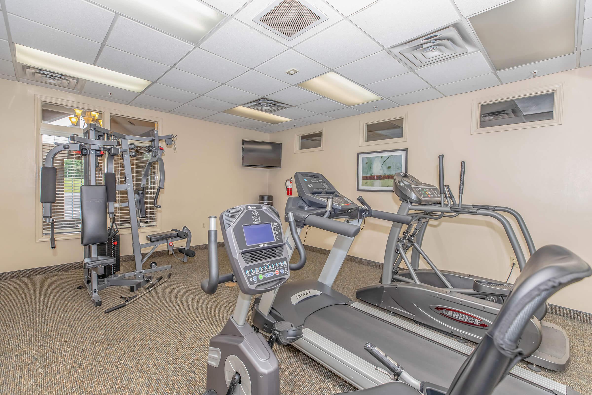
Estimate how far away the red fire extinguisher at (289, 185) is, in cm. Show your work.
Endpoints: (289, 178), (289, 195)
Actual size ~ 35.7 cm
Apparent size = 195 - 178 = 17 px
Focal length ~ 260 px
Distance from the camera = focal length * actual size / apparent size = 260 * 35.7 / 17 = 546.0 cm
